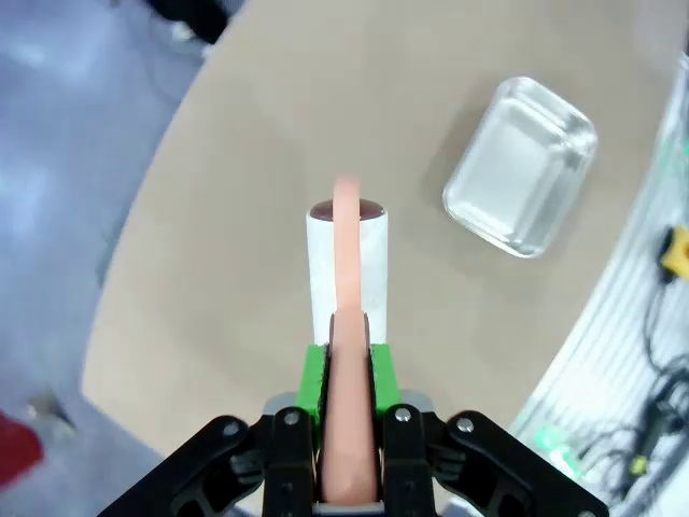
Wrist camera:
Looking at the spot at <352, 340> and the spot at <300, 303>, the camera sits closer to the spot at <352, 340>.
In the real scene, the spot at <660, 363> and the spot at <300, 303> are separated by 28 inches, point to point.
From where the picture was taken, the spot at <279, 363> is about 19 inches away.
By my estimate, the spot at <340, 42> is 17 inches from the camera.
From the camera's viewpoint, the closer of the spot at <660, 363> and the spot at <443, 500> is the spot at <443, 500>.
